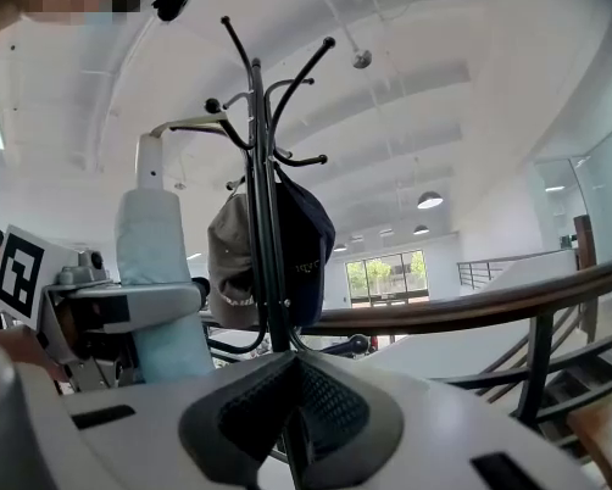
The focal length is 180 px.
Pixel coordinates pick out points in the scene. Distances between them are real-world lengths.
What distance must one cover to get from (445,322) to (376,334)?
0.184m

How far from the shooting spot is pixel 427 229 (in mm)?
5091

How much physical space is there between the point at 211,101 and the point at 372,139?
3987 mm

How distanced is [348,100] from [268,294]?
135.74 inches

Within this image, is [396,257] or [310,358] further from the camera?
[396,257]

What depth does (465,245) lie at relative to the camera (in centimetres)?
467.6

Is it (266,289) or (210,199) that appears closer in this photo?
(266,289)

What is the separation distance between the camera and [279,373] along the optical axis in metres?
0.079

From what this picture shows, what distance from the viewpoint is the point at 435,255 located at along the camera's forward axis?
5110mm

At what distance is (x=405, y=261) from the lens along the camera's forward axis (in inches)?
219.77

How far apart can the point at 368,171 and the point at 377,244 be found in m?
2.631

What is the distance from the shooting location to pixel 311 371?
0.082m

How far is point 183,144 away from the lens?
2.664m

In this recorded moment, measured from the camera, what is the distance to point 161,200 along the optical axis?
0.134m

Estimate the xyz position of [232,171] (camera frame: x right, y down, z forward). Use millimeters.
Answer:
(-1551, -1604, 3688)

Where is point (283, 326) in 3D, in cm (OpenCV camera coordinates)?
(-3.4, 12.2, 26.0)

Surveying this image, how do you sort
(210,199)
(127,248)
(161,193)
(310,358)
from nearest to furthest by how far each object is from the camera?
(310,358)
(127,248)
(161,193)
(210,199)

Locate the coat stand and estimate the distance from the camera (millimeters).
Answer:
(256,202), 301 millimeters
